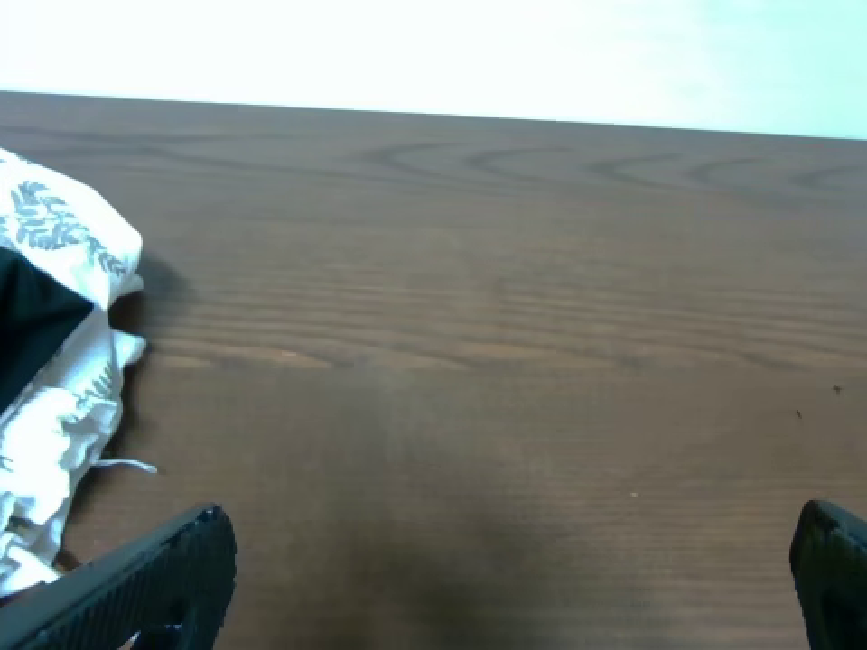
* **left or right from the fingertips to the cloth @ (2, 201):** left
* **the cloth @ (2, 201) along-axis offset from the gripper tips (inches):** 6.6
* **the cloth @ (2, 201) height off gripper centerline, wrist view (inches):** up by 0.5
